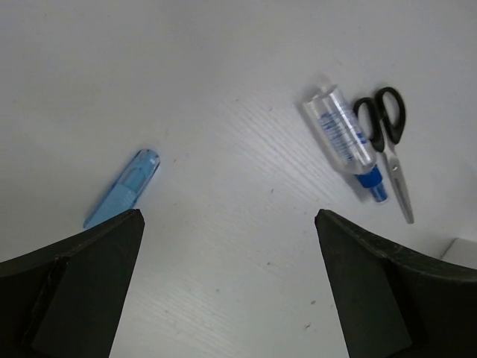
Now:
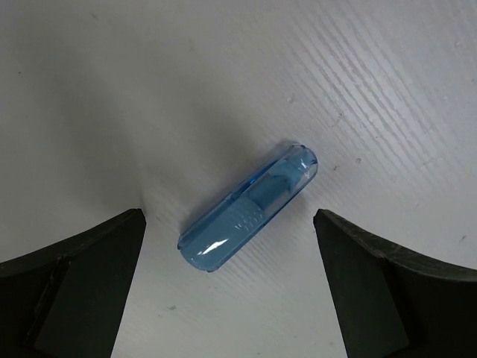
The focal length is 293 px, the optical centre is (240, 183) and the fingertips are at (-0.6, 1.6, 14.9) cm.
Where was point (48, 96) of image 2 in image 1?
out of view
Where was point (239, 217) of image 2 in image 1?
[119, 198]
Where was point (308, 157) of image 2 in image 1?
[153, 156]
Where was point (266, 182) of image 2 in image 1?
[131, 173]
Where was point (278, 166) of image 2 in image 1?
[136, 163]
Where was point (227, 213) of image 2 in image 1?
[111, 196]
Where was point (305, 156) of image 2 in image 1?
[151, 156]
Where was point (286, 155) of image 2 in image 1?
[139, 156]
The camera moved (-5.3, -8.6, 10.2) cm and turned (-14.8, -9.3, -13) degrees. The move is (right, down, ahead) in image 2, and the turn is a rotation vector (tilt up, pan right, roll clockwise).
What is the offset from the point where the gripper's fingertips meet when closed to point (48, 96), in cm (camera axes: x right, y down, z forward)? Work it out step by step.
Match in image 1: out of view, so can't triangulate
Estimated depth: about 13.0 cm
Right of the camera = (x - centre x) * depth / focal length = (48 - 240) * 13.0 / 293 = -8.5 cm
Down from the camera = (y - centre y) * depth / focal length = (96 - 183) * 13.0 / 293 = -3.9 cm
From the fingertips = (right, down, depth) - fingertips = (-8.5, -3.9, 13.0) - (-0.6, 1.6, 14.9) = (-7.9, -5.5, -1.9) cm
Between the fingers? no
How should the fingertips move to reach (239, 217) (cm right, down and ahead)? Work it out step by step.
Match in image 1: (119, 198)
Lens distortion: small
Corrected for the turn = (119, 198) rotated by (14.8, 9.3, 13) degrees = (177, 101)
Parallax in y = 101 - 217 = -116 px
Pixels from centre = 101 - 183 = -82 px
Depth = (focal length * move down - pixels from centre * move ahead) / parallax = (293 * (-8.6) - (-82) * 10.2) / (-116) = (-2519.8 - (-836.4)) / (-116) = -1683.4 / (-116) = 14.5 cm
Right of the camera = (x - centre x) * depth / focal length = (239 - 240) * 14.5 / 293 = 0.0 cm
Down from the camera = (y - centre y) * depth / focal length = (217 - 183) * 14.5 / 293 = 1.7 cm
From the fingertips = (right, down, depth) - fingertips = (0.0, 1.7, 14.5) - (-0.6, 1.6, 14.9) = (0.6, 0.1, -0.4) cm
Between the fingers? yes
